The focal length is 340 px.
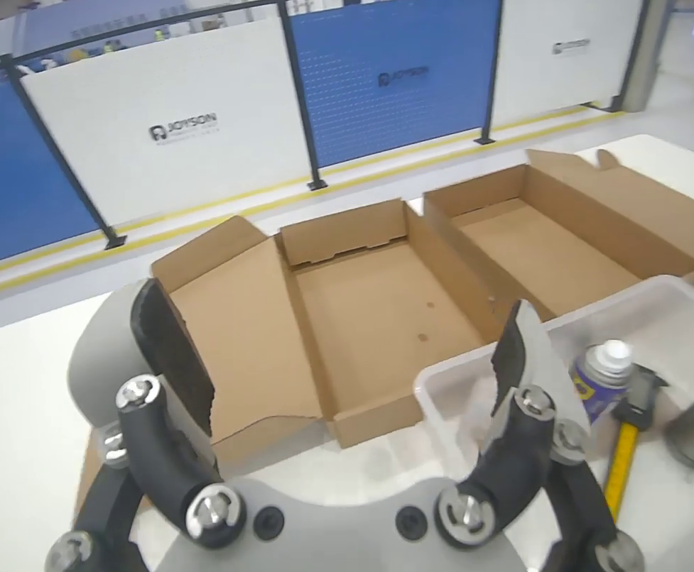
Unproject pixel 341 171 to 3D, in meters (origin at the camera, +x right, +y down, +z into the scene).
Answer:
(-0.042, -0.886, 2.618)

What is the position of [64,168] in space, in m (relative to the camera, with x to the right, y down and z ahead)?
(-1.723, -0.717, 1.948)

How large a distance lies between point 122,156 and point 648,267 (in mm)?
2533

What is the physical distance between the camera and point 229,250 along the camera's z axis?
512 mm

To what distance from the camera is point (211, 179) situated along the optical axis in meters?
2.308

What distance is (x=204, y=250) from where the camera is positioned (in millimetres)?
507

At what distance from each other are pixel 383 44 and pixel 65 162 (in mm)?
2112

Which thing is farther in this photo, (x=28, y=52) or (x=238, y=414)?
(x=28, y=52)

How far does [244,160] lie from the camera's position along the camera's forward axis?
90.84 inches

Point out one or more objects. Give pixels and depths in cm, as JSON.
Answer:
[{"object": "can", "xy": [599, 372], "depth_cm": 26.6}]

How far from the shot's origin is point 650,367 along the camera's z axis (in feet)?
1.206

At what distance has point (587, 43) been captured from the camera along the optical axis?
8.233 ft

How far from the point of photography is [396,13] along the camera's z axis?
2.037 m

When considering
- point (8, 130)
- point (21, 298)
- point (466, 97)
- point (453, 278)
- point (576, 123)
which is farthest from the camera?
point (576, 123)

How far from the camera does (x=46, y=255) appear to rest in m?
2.237

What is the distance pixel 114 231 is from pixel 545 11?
133.87 inches

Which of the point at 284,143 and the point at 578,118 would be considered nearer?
the point at 284,143

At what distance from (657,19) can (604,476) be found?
374.0cm
